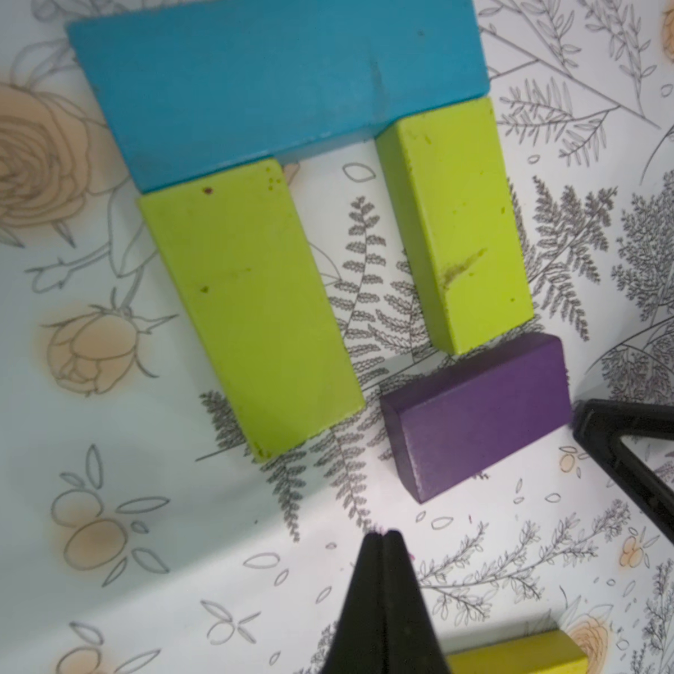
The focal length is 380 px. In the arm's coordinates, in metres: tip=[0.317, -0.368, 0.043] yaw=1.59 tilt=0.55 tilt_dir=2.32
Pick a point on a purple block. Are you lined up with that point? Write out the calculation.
Purple block: pixel (477, 417)
Going straight down, the gripper lands at: (346, 504)
Gap right in the picture ≈ 0.035 m
Gap up in the picture ≈ 0.025 m
Picture right, in the arm's axes = (cos(yaw), sin(yaw)) = (cos(1.59), sin(1.59)) = (-0.019, 1.000)
Picture up, in the arm's axes = (-sin(yaw), cos(yaw)) = (-1.000, -0.019)
Move = gap right × picture right + gap up × picture up = 0.035 × (-0.019, 1.000) + 0.025 × (-1.000, -0.019) = (-0.026, 0.035) m
New position = tip + move = (0.317, -0.368) + (-0.026, 0.035) = (0.291, -0.333) m
Length of the move = √((-0.026)² + 0.035²) = 0.044 m
Lined up (within 0.02 m)? 0.044 ≥ 0.02, so no
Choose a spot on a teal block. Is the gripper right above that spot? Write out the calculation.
Teal block: pixel (275, 88)
Going straight down, the gripper lands at: (346, 504)
Gap right in the picture ≈ -0.020 m
Gap up in the picture ≈ 0.101 m
Picture right, in the arm's axes = (cos(yaw), sin(yaw)) = (cos(1.59), sin(1.59)) = (-0.019, 1.000)
Picture up, in the arm's axes = (-sin(yaw), cos(yaw)) = (-1.000, -0.019)
Move = gap right × picture right + gap up × picture up = -0.020 × (-0.019, 1.000) + 0.101 × (-1.000, -0.019) = (-0.101, -0.022) m
New position = tip + move = (0.317, -0.368) + (-0.101, -0.022) = (0.216, -0.390) m
Length of the move = √((-0.101)² + (-0.022)²) = 0.103 m
Lined up (within 0.02 m)? 0.103 ≥ 0.02, so no
